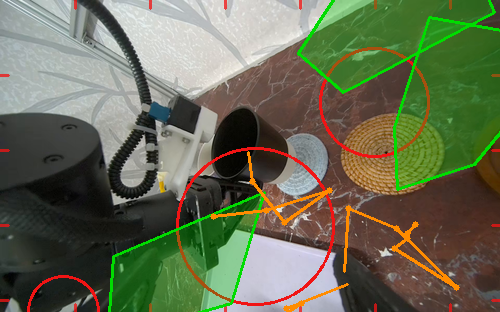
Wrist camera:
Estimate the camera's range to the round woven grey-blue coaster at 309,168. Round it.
30 cm
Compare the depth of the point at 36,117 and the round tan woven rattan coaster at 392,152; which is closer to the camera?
the point at 36,117
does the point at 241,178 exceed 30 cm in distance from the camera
no
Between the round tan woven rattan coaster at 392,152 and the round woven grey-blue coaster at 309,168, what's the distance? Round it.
11 cm
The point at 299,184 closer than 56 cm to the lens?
yes
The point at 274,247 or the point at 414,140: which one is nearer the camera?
the point at 414,140
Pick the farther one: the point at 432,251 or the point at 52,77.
the point at 52,77
